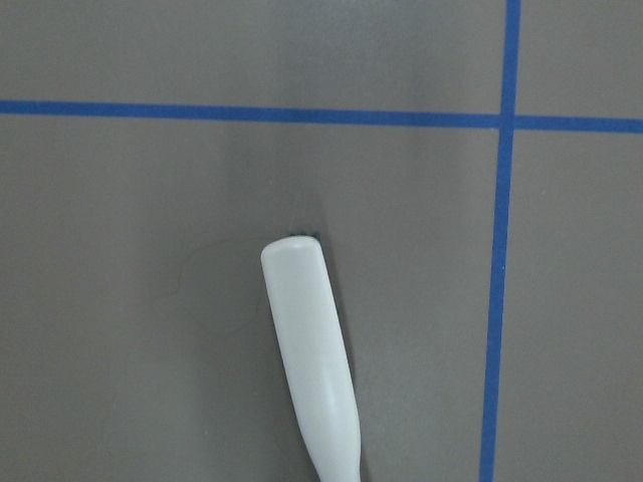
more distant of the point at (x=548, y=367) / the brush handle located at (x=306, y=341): point at (x=548, y=367)
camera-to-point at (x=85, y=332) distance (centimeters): 34
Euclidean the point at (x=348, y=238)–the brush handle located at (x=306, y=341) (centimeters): 8
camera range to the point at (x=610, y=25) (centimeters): 32
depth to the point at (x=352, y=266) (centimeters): 33
